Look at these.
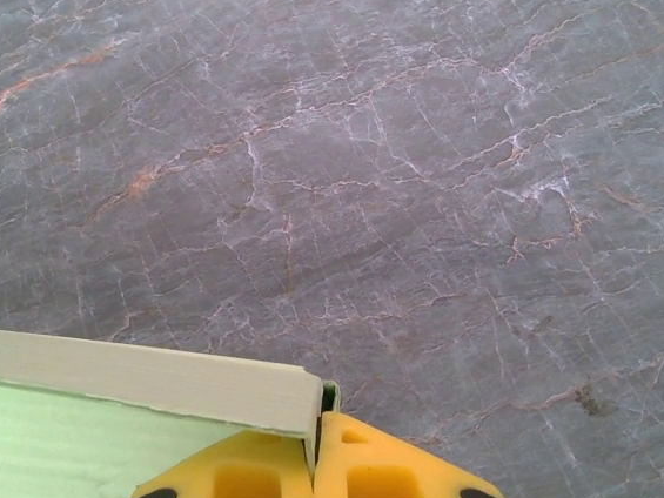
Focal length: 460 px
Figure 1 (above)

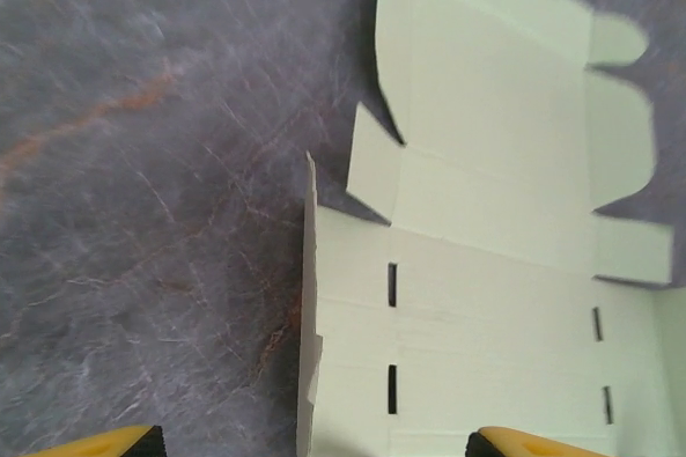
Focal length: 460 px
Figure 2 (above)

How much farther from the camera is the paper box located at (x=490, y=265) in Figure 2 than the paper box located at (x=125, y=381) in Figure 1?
0.141 metres.
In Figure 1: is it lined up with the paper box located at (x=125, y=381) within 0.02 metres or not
No.
